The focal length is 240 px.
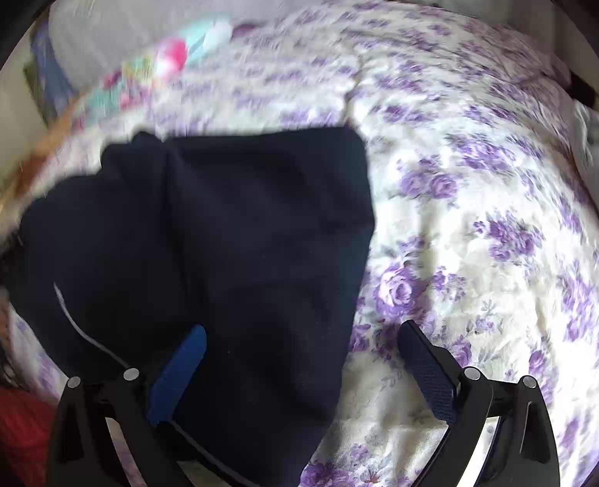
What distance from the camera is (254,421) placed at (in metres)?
0.077

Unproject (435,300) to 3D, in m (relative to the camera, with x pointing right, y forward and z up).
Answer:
(0.066, 0.100, -0.027)

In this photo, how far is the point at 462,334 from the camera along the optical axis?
88mm

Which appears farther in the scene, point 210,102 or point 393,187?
point 210,102

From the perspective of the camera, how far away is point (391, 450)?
0.217 ft

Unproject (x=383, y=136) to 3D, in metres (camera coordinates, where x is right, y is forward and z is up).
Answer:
(0.068, 0.173, 0.088)

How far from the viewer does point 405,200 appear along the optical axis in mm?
135

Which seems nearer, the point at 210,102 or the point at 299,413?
the point at 299,413

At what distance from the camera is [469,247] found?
0.112 metres

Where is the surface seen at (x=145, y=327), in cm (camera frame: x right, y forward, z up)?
(-7.6, 9.4, -4.0)

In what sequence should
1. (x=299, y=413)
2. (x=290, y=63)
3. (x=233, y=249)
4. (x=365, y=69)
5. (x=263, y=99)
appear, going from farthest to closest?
(x=290, y=63) > (x=365, y=69) > (x=263, y=99) > (x=233, y=249) > (x=299, y=413)

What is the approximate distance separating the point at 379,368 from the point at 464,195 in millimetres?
123

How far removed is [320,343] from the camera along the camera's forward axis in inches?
3.69

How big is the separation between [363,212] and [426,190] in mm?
56

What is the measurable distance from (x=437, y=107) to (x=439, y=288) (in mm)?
215

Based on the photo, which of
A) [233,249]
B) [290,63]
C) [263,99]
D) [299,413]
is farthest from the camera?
[290,63]

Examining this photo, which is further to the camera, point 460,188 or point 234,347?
point 460,188

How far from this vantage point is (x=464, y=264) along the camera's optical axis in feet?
0.351

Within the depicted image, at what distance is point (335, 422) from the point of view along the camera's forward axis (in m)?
0.079

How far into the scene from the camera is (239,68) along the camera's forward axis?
350mm

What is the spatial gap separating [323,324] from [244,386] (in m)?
0.044

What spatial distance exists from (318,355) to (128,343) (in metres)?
0.094

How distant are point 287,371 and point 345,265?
5.4 cm
